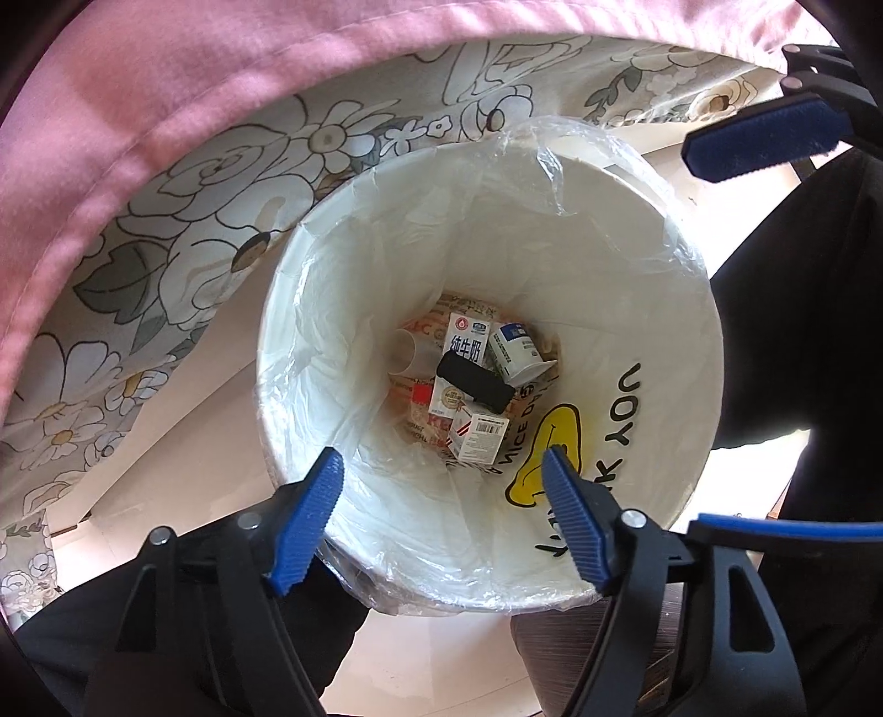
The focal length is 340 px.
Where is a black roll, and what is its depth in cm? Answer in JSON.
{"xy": [475, 381], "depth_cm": 36.4}
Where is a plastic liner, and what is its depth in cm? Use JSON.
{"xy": [530, 155], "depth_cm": 14.0}
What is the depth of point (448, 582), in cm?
14.5
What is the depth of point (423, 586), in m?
0.136
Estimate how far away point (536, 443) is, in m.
0.320
